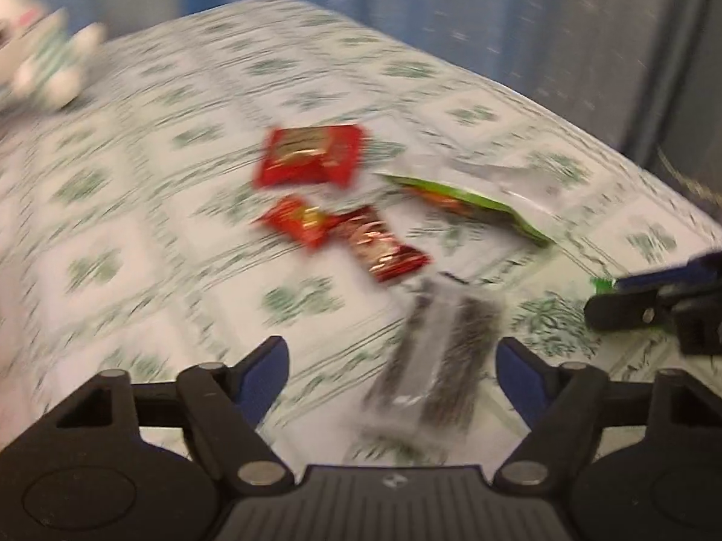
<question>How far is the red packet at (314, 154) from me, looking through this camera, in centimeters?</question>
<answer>about 27.0 centimeters</answer>
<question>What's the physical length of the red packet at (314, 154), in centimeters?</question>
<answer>about 6.2 centimeters</answer>
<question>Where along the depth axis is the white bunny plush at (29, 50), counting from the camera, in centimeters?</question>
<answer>about 30.6 centimeters</answer>
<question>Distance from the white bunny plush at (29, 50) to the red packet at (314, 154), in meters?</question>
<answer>about 0.340 meters</answer>
